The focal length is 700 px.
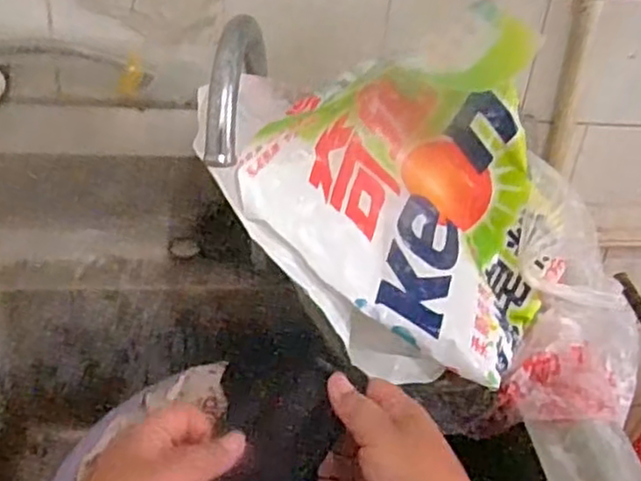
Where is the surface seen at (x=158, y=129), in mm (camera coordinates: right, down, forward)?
(-156, -108, 677)

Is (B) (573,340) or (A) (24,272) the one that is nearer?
(B) (573,340)

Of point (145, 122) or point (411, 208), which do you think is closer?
point (411, 208)

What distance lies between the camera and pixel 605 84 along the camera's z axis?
0.676m

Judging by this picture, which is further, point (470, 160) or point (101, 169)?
point (101, 169)

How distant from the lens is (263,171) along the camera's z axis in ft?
1.741

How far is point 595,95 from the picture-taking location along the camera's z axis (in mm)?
681

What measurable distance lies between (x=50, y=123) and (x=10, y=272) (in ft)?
0.469

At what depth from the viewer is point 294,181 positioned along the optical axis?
546 millimetres

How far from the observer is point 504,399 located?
567 millimetres

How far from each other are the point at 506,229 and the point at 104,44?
401mm

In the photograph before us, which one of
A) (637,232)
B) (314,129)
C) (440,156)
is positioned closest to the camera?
(314,129)

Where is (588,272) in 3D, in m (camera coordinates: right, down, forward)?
(0.248, 0.029, 0.639)

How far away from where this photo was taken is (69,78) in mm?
652

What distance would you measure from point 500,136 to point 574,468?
27.7 centimetres

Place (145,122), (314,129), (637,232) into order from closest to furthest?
(314,129) < (145,122) < (637,232)

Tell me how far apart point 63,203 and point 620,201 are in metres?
0.593

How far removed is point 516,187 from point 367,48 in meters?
0.191

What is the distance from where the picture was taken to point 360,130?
59.3 centimetres

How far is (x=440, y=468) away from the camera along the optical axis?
0.398m

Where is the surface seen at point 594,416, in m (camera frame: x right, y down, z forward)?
(0.212, 0.136, 0.537)

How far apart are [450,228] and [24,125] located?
40.1 cm

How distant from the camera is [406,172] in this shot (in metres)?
0.609
